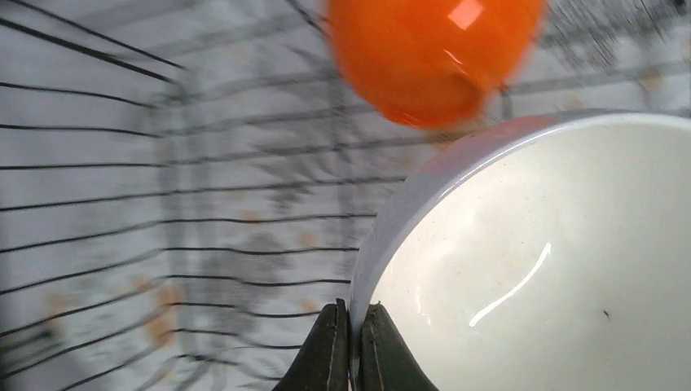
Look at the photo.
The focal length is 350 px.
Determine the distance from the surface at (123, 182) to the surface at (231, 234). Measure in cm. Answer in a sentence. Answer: The direct distance between the surface at (123, 182) and the surface at (231, 234) works out to 14.5 centimeters.
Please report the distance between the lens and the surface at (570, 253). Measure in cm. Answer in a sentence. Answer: The range from the camera to the surface at (570, 253) is 12.4 centimeters.
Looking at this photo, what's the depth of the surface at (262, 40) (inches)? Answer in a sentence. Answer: The surface at (262, 40) has a depth from the camera of 12.0 inches.
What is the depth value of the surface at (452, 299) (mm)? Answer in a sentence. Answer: The camera is separated from the surface at (452, 299) by 131 millimeters.
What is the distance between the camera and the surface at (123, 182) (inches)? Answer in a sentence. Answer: The surface at (123, 182) lies at roughly 14.8 inches from the camera.
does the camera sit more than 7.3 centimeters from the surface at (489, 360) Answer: yes
